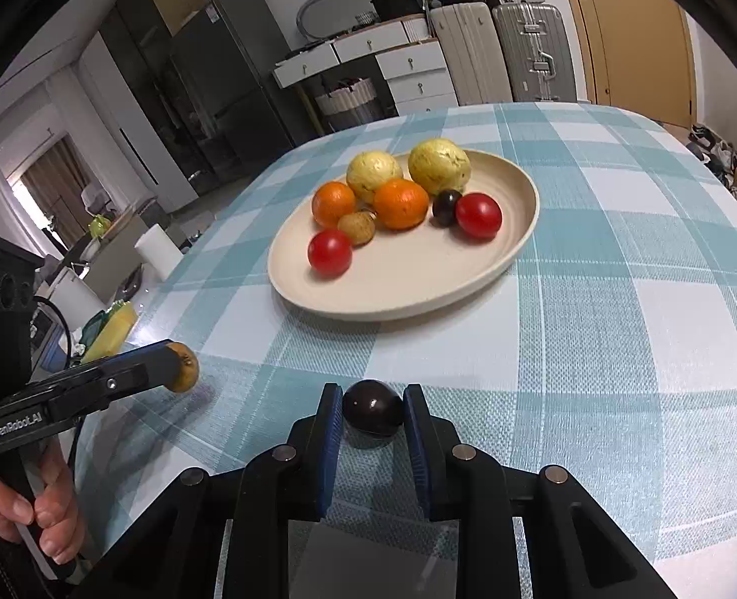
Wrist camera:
Along the viewing axis, the point at (x=194, y=173) lies beyond the point at (x=471, y=440) by 2.350 m.
The point at (x=407, y=94) has a depth from the camera of 1.439 m.
The z-distance from the camera to the point at (x=444, y=129) is 0.373 m.
Between the point at (x=219, y=505) and the point at (x=570, y=202), the nearer to the camera turns out to be the point at (x=219, y=505).
The picture puts the point at (x=242, y=163) at a depth of 2.254 m.
A straight line from the point at (x=219, y=505) to the point at (x=444, y=129) would be 0.451 m long.
